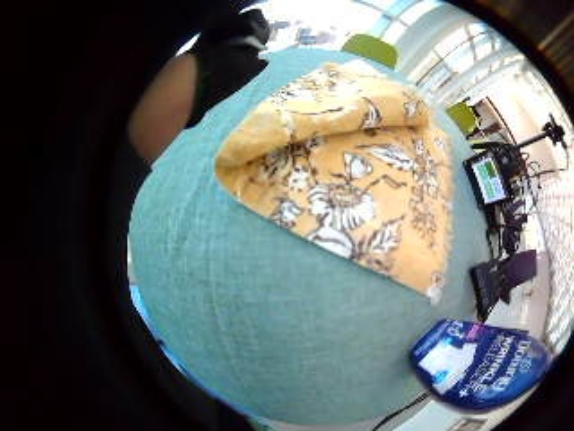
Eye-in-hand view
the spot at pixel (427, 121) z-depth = 6.0 inches
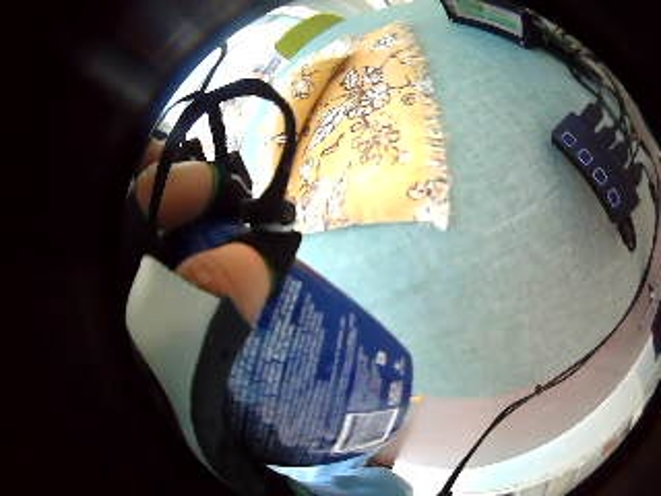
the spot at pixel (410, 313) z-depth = 6.0 inches
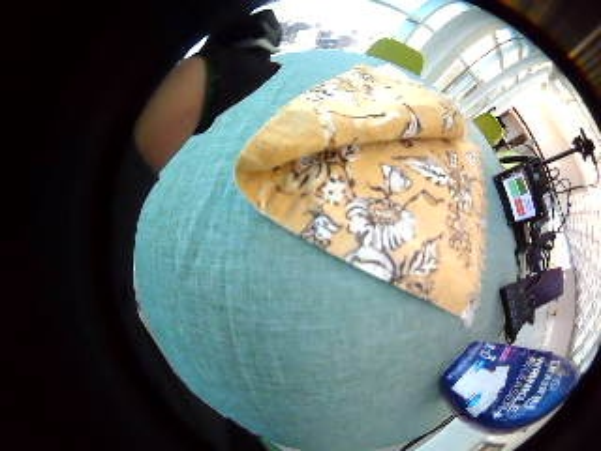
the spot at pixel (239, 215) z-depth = 3.7 inches
